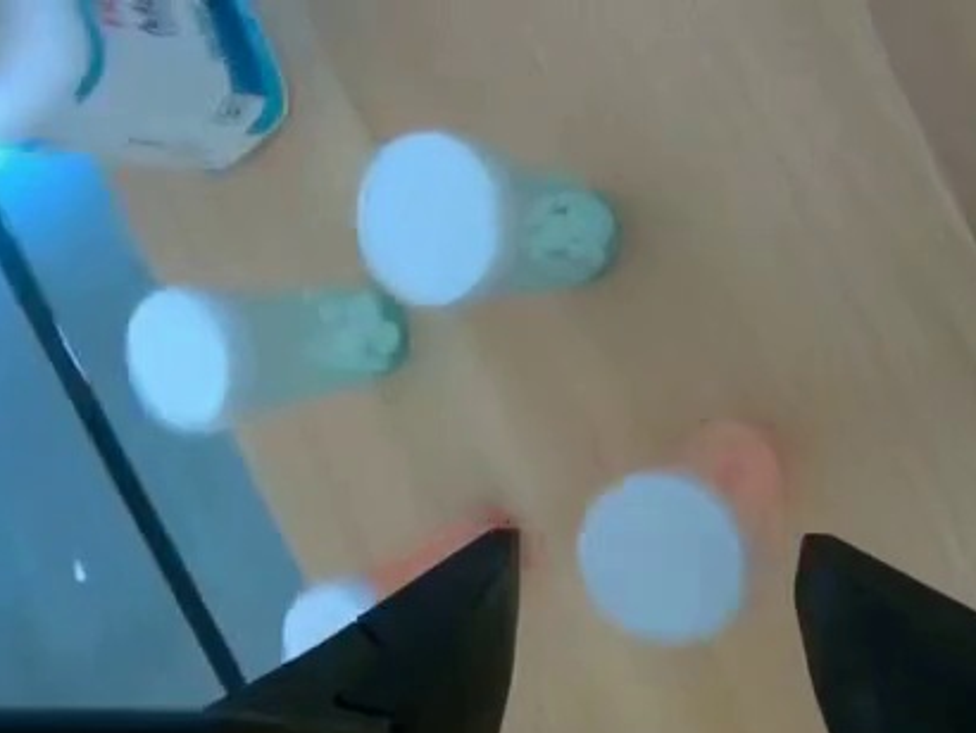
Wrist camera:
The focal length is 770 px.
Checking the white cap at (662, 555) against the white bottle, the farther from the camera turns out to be the white bottle.
